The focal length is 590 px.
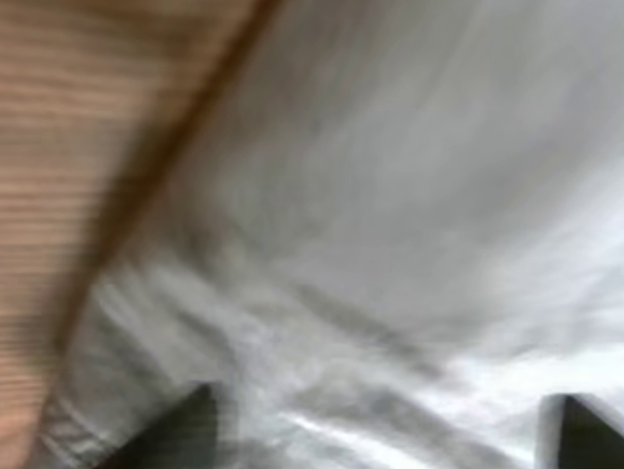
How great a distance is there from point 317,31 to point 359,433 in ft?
0.464

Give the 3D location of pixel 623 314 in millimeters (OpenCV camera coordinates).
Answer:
(100, 26, 179)

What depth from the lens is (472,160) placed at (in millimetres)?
138

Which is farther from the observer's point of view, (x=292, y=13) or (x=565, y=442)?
(x=292, y=13)

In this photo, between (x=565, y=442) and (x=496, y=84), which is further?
(x=496, y=84)

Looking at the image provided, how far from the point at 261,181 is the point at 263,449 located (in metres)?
0.108

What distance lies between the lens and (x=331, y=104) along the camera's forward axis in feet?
0.403

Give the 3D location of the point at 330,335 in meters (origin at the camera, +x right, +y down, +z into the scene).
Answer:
(0.006, 0.029, 0.173)

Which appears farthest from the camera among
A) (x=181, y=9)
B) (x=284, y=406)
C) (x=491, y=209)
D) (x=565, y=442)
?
(x=284, y=406)

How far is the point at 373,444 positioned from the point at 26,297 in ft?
0.396

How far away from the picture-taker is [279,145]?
129 millimetres

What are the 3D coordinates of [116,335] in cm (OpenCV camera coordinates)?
(-4.9, 2.6, 15.9)

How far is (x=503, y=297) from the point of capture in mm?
171

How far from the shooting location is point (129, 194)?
13.5 centimetres

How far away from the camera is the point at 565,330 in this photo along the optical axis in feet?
0.597

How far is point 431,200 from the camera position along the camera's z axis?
0.146 meters

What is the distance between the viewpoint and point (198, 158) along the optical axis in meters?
0.130

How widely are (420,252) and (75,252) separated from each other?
8.5 cm

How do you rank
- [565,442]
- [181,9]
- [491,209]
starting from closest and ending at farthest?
[565,442] → [181,9] → [491,209]

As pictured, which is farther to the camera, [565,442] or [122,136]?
[122,136]

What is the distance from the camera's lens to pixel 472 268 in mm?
162

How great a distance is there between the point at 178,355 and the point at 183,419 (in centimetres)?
8.8

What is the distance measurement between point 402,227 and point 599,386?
10.7cm
